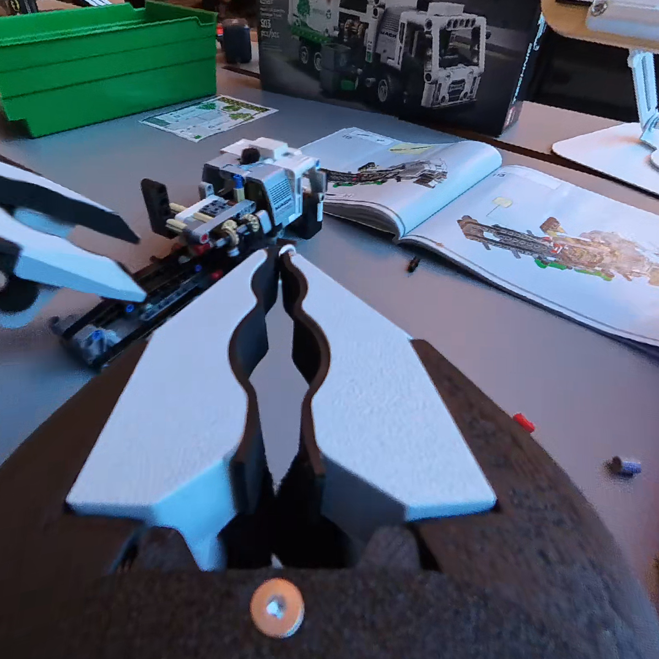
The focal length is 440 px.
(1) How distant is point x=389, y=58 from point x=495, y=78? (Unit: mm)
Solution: 126 mm.
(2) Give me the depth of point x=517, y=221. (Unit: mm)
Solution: 366 mm.
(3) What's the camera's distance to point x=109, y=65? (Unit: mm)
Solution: 497 mm.
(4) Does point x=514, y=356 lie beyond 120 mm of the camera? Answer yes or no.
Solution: Yes.
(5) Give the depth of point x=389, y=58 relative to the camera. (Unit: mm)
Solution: 522 mm.
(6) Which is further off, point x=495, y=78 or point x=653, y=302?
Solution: Point x=495, y=78.
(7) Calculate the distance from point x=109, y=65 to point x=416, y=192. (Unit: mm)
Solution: 419 mm.
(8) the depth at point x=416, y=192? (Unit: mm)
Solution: 367 mm.
